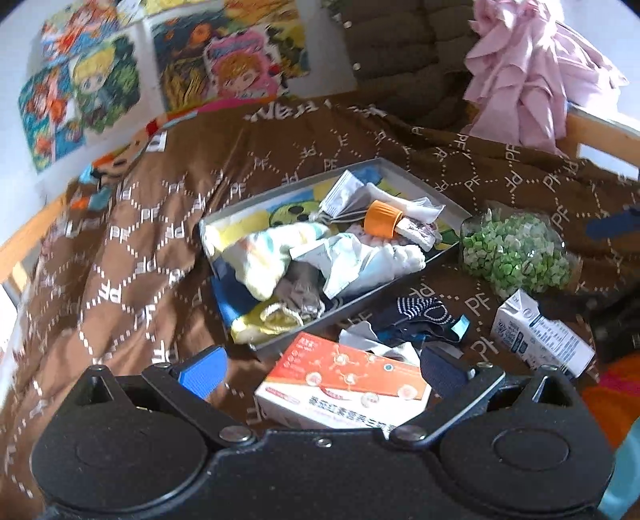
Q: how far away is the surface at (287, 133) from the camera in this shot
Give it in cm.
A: About 57.5 centimetres
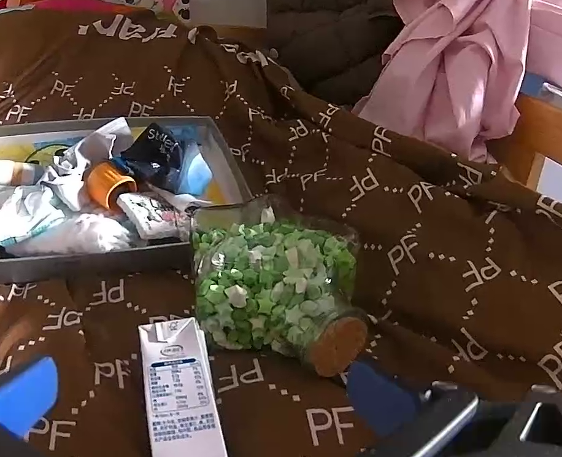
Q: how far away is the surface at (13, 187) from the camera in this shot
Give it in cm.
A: About 39.6 centimetres
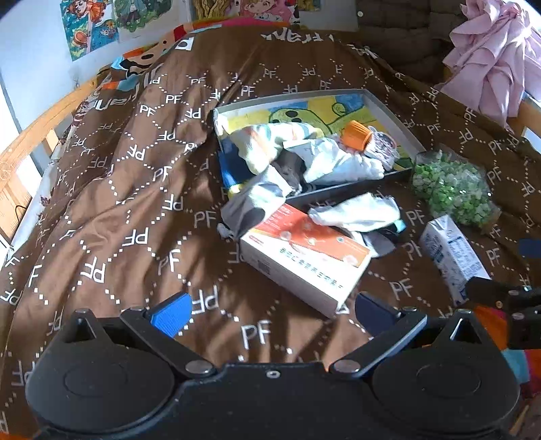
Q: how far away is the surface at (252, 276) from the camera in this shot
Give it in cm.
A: About 29.8 centimetres
